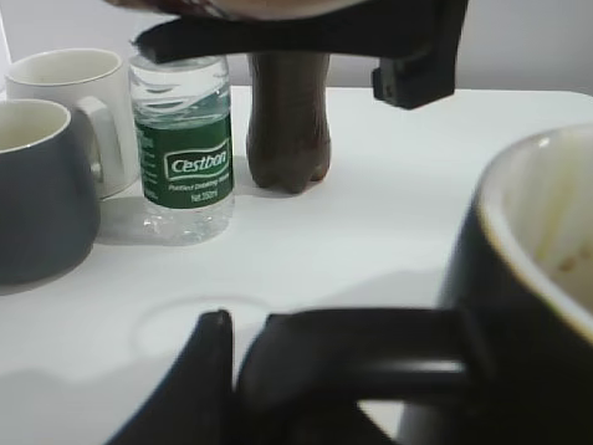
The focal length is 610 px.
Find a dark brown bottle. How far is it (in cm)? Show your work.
Pixel: (289, 121)
Opposite edges: (249, 123), (327, 123)
Apparent size = 327 - 249 = 78 px
Actual size ≈ 5.4 cm
Distance from the camera = focal length × actual size / apparent size = 610 × 5.4 / 78 = 42.2 cm
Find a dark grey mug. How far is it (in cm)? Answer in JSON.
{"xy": [3, 195], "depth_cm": 31.5}
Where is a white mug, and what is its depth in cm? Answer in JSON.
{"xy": [111, 117], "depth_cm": 39.9}
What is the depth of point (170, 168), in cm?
35.2
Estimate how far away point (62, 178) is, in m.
0.33
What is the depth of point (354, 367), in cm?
7.5
